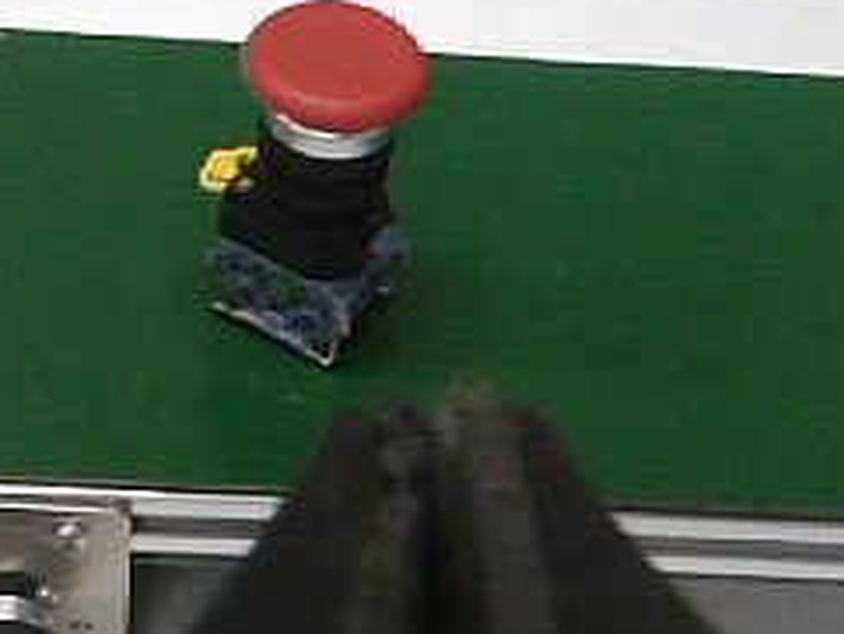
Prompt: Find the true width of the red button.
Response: 3.7 cm wide.

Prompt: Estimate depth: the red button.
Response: 34.4 cm.

